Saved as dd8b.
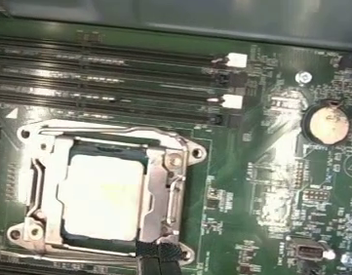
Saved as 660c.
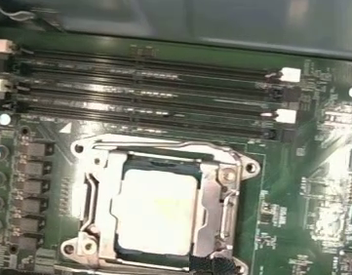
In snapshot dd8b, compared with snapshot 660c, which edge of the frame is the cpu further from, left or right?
Right.
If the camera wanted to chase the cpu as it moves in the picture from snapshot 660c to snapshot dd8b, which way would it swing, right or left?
Left.
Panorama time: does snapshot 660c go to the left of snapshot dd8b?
Yes.
